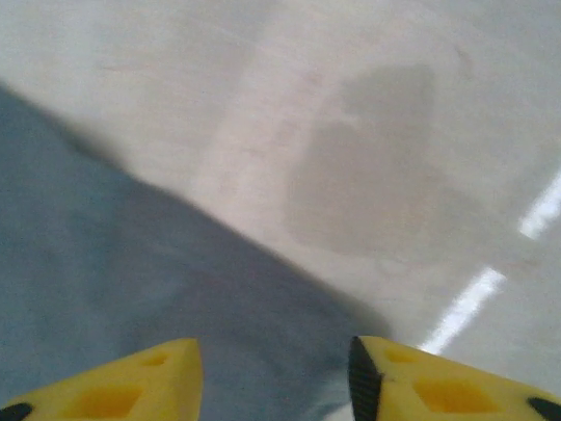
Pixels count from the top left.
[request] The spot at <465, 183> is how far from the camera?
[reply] 0.136 m.
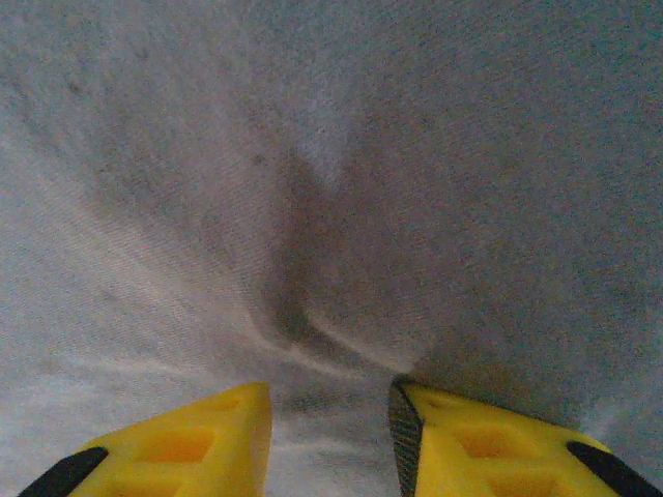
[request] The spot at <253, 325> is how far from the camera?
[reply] 0.092 m.
